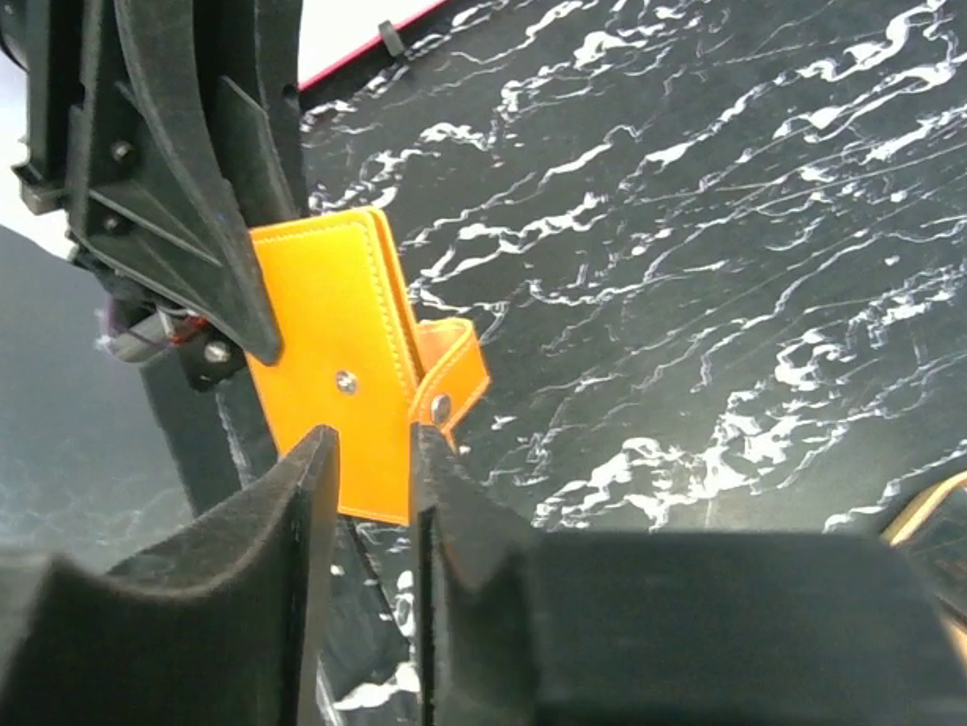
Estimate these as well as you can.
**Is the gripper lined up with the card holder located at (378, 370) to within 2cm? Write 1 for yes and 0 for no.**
0

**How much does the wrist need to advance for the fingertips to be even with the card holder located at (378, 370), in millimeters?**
It's 47mm.

